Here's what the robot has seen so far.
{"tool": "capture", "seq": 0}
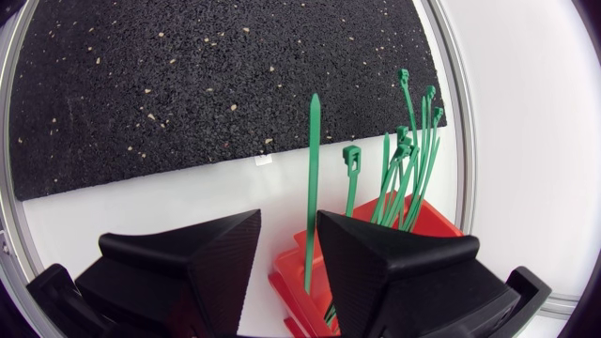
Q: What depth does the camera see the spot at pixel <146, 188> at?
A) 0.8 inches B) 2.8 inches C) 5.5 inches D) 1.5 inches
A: C) 5.5 inches
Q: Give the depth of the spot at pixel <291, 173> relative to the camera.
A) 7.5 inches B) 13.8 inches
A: A) 7.5 inches
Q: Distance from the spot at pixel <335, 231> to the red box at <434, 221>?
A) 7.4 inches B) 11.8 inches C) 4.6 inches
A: C) 4.6 inches
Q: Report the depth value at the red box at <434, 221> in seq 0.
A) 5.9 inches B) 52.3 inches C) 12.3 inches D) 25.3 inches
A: A) 5.9 inches
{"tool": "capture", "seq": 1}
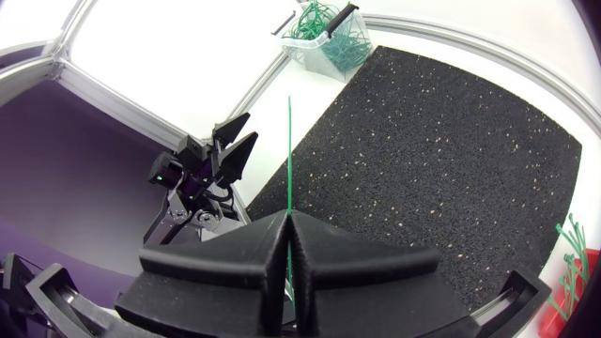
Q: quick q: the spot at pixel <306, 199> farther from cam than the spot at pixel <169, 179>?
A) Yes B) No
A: A) Yes
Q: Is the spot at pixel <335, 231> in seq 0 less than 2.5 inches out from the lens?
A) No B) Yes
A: A) No
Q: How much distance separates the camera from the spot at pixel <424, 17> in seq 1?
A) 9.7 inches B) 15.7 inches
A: B) 15.7 inches
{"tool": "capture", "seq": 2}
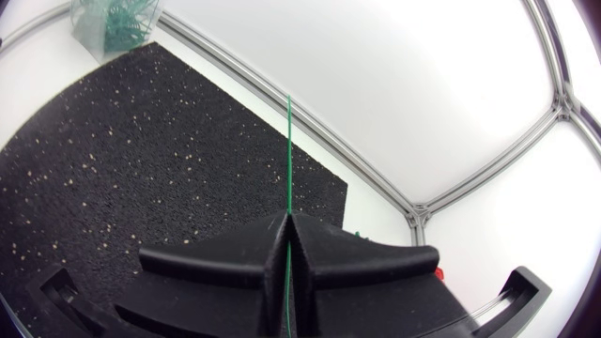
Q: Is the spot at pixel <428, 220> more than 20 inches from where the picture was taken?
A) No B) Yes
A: B) Yes
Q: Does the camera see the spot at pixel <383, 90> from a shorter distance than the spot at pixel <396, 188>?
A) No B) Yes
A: B) Yes
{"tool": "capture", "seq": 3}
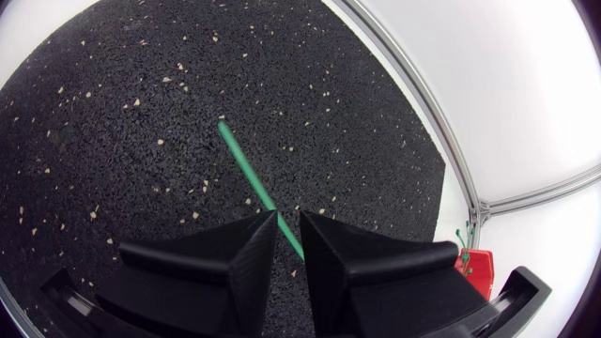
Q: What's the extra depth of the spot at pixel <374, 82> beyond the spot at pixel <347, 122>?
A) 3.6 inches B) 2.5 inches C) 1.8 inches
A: B) 2.5 inches
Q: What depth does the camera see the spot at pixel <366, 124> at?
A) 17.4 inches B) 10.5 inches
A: B) 10.5 inches
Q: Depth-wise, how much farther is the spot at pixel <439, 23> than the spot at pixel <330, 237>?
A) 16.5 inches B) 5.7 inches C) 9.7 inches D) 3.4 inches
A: C) 9.7 inches
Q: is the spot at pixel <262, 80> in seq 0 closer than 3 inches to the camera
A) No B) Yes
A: A) No
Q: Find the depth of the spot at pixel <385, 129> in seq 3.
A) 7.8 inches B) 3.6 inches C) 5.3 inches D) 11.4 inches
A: D) 11.4 inches
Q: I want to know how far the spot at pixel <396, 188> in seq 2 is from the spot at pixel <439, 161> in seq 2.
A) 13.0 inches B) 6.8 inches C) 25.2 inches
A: B) 6.8 inches
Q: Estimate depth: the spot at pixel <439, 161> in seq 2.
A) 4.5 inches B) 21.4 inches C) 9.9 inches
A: B) 21.4 inches
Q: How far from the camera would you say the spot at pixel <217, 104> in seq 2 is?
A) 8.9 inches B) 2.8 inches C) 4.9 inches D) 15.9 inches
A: D) 15.9 inches
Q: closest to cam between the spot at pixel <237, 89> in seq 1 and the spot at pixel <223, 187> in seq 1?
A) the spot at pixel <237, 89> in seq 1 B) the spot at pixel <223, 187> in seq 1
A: B) the spot at pixel <223, 187> in seq 1
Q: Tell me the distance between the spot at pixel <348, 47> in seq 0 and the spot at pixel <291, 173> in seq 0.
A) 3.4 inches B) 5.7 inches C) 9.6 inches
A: B) 5.7 inches
